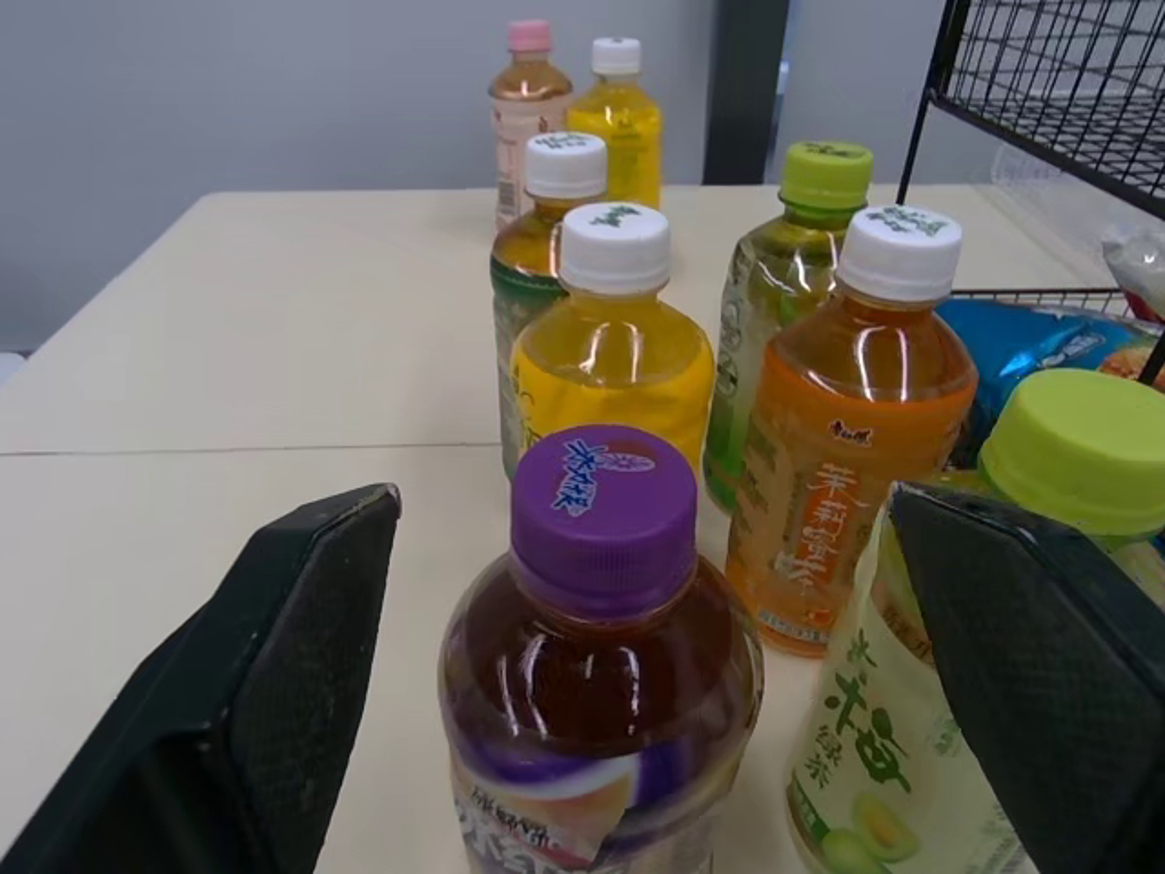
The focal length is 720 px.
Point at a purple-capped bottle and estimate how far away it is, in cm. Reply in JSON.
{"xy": [601, 640], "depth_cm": 12.4}
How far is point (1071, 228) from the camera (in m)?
0.576
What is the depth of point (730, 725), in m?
0.132
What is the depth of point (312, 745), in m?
0.070
